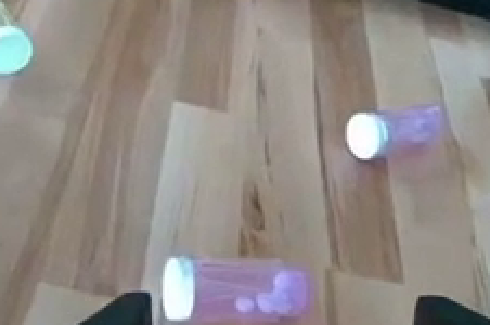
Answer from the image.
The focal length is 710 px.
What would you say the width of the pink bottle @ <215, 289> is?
In reality, the pink bottle @ <215, 289> is 2.6 centimeters wide.
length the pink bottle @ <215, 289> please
Measured along its longest side, the pink bottle @ <215, 289> is about 6.6 centimeters.
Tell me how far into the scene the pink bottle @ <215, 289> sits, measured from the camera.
In camera coordinates, the pink bottle @ <215, 289> has a depth of 29.9 centimeters.
